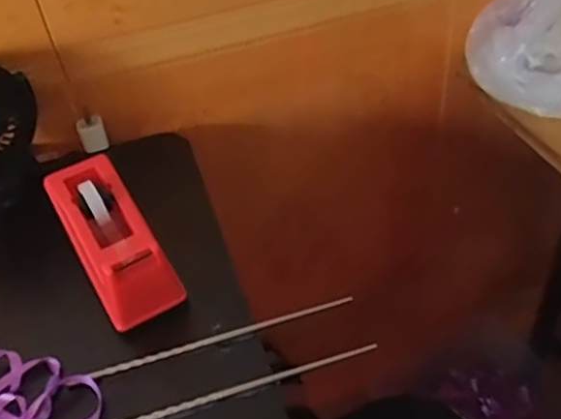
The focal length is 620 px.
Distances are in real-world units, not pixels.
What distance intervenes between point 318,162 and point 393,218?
18.1 cm

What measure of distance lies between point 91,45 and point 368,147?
15.75 inches

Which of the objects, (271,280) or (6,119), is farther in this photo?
(271,280)

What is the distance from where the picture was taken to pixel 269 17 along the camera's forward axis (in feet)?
2.234

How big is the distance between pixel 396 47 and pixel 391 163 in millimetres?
196

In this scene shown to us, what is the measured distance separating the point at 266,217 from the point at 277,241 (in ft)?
0.151

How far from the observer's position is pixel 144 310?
18.95 inches

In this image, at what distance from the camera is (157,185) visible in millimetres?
654

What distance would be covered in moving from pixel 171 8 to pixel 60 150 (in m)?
0.196

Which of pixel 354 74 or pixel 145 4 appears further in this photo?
pixel 354 74

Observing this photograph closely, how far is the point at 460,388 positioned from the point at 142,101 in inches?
32.89

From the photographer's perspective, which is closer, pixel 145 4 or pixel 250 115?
pixel 145 4

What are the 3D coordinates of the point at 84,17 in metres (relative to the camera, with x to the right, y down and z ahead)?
(-0.194, -0.190, 0.620)

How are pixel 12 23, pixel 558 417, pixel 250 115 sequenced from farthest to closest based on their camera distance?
pixel 558 417, pixel 250 115, pixel 12 23

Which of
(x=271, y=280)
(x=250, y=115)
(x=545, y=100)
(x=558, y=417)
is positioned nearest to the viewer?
(x=545, y=100)

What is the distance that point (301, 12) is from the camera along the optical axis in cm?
68.5

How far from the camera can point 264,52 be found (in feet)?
2.343

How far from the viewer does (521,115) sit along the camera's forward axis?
0.703 metres

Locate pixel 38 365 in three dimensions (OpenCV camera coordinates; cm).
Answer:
(-18.5, 11.9, 47.7)

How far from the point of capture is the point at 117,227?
51.0cm

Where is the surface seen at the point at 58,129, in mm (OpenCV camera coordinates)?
(-239, -87, 674)

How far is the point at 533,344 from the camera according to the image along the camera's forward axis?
1.179 m

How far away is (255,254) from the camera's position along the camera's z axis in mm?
905
